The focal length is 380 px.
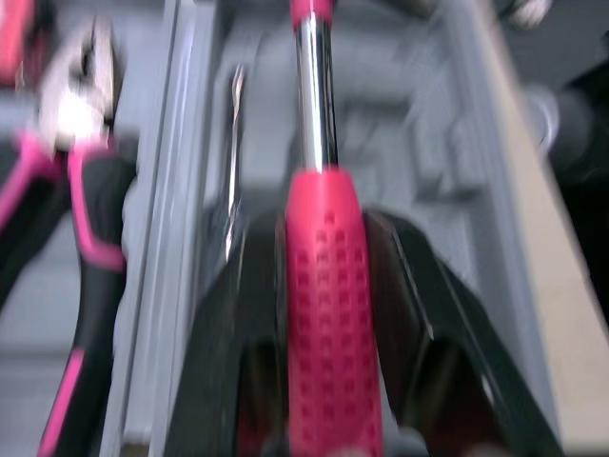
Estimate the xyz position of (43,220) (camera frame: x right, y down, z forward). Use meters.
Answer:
(-0.088, -0.003, 0.124)

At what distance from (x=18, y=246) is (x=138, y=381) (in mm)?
64

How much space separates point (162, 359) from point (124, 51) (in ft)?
0.379

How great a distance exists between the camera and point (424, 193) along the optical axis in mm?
140

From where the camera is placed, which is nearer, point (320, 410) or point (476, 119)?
point (320, 410)

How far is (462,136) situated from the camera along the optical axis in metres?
0.142

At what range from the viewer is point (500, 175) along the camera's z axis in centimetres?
13.6

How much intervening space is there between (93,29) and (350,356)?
0.154 metres

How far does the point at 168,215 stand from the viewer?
116mm

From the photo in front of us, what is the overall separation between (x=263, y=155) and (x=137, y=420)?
8.7cm

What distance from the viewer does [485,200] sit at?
0.134 metres

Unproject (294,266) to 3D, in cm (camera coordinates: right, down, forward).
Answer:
(-0.2, 0.8, 8.2)

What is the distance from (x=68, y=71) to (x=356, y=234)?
0.125 meters

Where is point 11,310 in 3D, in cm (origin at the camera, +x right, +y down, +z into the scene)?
(-9.0, 2.5, 11.3)

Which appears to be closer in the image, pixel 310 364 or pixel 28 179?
pixel 310 364

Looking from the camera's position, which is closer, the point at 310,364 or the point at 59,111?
the point at 310,364

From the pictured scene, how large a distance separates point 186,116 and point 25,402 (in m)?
0.099

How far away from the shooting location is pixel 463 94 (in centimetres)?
14.9

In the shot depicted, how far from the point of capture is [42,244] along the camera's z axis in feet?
0.400

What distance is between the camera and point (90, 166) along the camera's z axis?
0.121m

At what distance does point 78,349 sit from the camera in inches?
3.93
